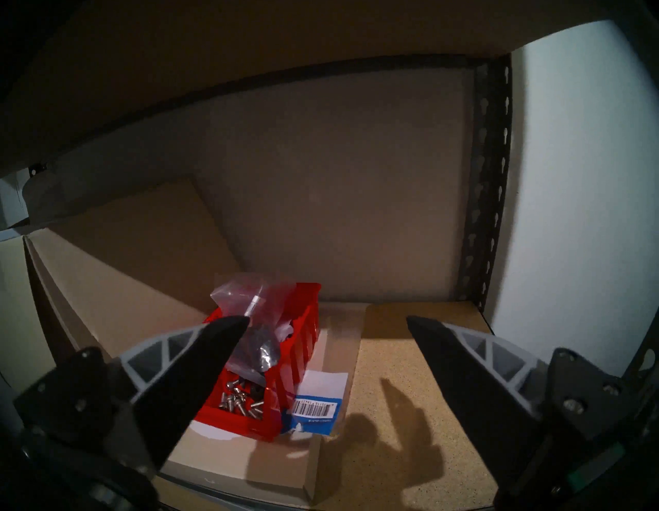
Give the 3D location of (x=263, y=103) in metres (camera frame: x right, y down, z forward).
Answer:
(-0.090, -0.212, 0.333)

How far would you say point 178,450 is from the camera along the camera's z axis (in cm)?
19.0

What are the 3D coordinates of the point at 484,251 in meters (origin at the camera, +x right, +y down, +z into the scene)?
(0.242, -0.004, 0.367)

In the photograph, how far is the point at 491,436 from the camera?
0.058m

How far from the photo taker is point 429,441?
0.223 metres

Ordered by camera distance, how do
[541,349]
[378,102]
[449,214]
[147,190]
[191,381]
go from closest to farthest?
[191,381] < [147,190] < [378,102] < [449,214] < [541,349]

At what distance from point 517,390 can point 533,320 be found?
20.88 inches

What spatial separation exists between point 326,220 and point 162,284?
0.818 feet

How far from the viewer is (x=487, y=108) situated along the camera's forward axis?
0.290 meters

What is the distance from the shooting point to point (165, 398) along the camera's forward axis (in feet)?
0.201

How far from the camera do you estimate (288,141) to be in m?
0.356

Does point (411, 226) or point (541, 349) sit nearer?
point (411, 226)

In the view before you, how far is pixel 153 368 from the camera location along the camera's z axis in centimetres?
7.0

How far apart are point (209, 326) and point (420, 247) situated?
373 mm

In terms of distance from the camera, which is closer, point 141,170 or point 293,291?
point 293,291

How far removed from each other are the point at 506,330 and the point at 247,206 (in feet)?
1.785

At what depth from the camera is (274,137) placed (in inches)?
13.96

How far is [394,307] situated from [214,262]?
300 mm

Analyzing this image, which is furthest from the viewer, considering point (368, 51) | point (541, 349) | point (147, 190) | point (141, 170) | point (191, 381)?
point (541, 349)

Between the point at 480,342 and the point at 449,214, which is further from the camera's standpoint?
the point at 449,214

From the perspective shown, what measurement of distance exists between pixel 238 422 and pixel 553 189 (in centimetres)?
50.2

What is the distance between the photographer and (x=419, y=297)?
44.4 centimetres

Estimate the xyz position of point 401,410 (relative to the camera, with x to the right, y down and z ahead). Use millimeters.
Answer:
(82, 173, 260)
